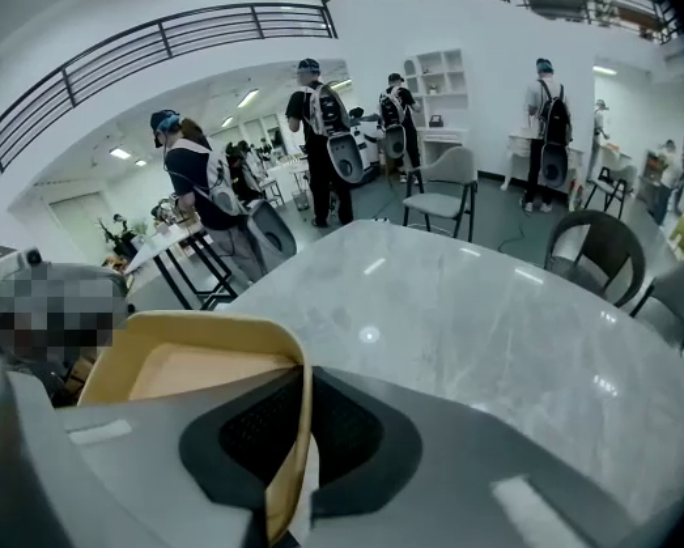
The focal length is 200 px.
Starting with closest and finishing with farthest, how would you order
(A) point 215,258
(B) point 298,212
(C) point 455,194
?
1. (A) point 215,258
2. (C) point 455,194
3. (B) point 298,212

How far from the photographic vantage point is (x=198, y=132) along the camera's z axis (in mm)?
815

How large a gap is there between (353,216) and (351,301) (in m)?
2.029

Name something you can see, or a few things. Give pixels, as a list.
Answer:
- thin tan wall [307, 400]

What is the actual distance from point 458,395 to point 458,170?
59.60 inches

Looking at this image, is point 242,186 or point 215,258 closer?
point 242,186

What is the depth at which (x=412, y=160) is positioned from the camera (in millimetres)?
2661

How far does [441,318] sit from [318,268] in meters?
0.323

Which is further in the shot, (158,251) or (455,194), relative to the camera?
(455,194)

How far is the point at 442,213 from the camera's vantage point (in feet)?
3.886

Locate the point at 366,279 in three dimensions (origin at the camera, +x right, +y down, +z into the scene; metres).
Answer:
(0.059, 0.012, 0.475)

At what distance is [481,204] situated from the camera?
6.725ft

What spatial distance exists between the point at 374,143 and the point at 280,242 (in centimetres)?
286.3

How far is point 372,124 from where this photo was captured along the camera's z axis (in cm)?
292.1

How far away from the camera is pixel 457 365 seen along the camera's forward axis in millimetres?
291

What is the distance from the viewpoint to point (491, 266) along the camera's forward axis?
43.4 centimetres

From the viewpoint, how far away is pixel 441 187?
8.342 feet

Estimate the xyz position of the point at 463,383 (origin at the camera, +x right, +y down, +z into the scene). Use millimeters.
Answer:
(192, 166, 267)
